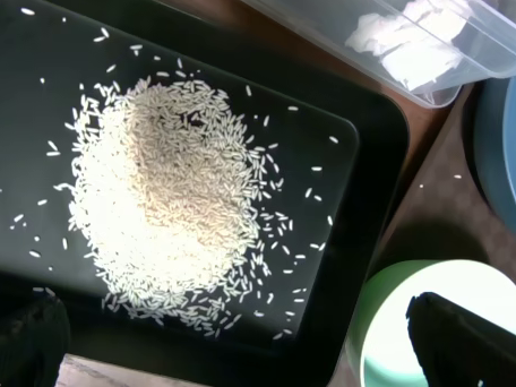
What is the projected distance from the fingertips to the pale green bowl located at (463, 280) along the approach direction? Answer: About 11.5 cm.
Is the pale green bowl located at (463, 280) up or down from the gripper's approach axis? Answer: Down.
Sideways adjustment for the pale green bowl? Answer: 14.8 cm to the right.
